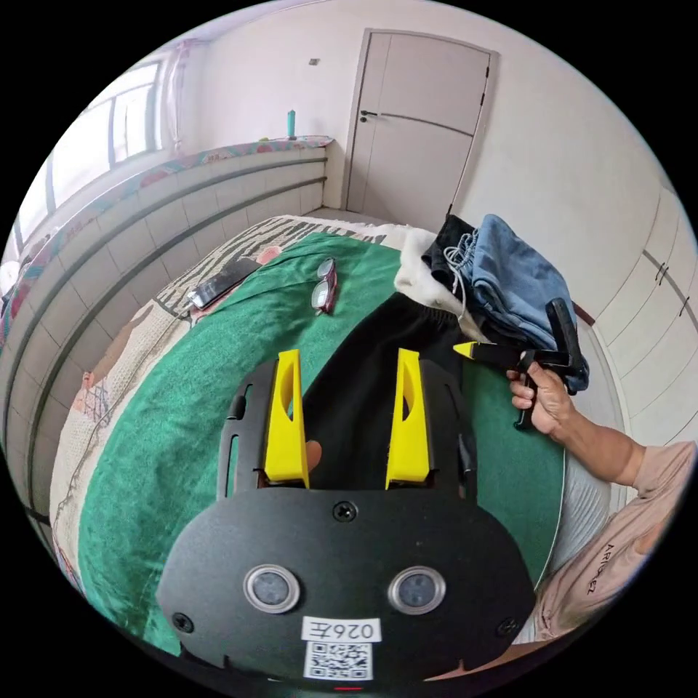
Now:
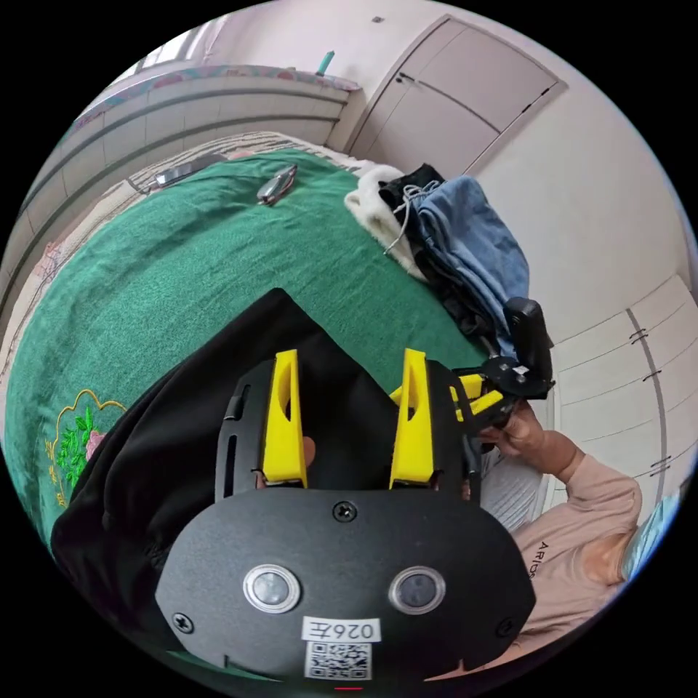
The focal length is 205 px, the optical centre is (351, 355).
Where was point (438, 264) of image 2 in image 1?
[501, 326]
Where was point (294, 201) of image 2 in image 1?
[350, 302]
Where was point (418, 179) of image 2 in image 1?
[449, 236]
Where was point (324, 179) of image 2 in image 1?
[362, 262]
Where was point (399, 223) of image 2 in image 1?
[459, 301]
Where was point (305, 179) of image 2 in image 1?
[345, 268]
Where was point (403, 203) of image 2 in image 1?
[454, 275]
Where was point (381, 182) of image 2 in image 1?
[425, 258]
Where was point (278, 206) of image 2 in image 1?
[338, 314]
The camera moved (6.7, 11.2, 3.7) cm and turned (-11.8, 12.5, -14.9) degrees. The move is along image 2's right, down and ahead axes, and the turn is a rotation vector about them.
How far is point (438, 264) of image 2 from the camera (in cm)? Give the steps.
In image 1: (501, 326)
Lens distortion: too large to triangulate
Depth ≈ 35.3 cm
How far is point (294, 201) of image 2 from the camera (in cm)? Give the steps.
In image 1: (350, 302)
Lens distortion: too large to triangulate
Depth ≈ 33.3 cm
